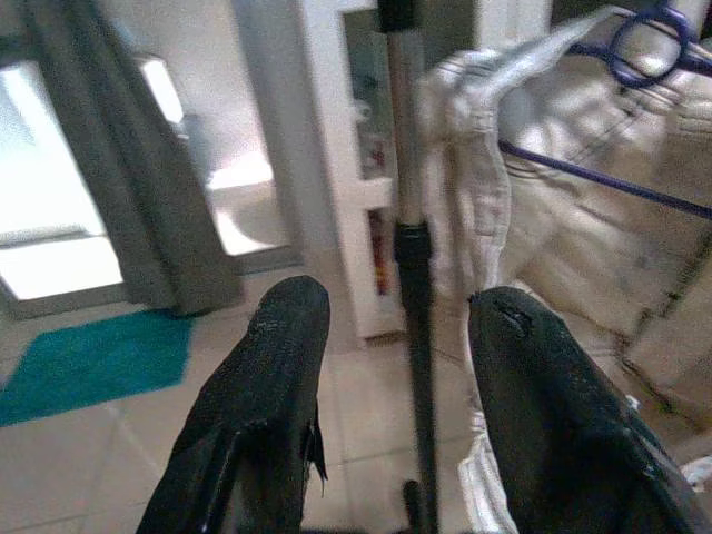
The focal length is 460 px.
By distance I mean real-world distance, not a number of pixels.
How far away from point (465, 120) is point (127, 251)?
101.0 centimetres

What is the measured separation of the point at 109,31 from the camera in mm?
869

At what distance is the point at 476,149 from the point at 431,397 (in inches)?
7.39

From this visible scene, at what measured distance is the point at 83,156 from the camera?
37.11 inches

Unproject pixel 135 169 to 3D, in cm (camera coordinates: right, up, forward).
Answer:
(-49.2, 20.9, 97.8)

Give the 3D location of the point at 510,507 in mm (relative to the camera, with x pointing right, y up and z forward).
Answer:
(25, -40, 75)

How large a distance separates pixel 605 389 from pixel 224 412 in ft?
0.172

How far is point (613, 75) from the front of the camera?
0.283 meters

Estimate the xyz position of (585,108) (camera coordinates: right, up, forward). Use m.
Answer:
(0.149, 0.105, 0.301)

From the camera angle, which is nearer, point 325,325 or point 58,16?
point 325,325

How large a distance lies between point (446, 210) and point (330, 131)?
23.23 inches

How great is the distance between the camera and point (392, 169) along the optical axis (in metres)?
0.250

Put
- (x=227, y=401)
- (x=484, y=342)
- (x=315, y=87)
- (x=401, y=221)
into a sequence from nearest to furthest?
1. (x=227, y=401)
2. (x=484, y=342)
3. (x=401, y=221)
4. (x=315, y=87)

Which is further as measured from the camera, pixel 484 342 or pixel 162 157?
pixel 162 157

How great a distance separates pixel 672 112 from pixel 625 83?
0.128 feet

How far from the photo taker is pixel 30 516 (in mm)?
882

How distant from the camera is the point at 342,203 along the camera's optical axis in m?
0.914

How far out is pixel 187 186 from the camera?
1033 mm

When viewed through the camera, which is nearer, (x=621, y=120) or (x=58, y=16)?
(x=621, y=120)

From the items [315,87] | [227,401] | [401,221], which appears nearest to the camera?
[227,401]

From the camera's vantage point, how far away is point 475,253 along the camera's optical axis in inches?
11.47

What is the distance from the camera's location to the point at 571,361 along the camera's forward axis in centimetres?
6.9

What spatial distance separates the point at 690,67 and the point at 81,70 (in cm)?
100.0
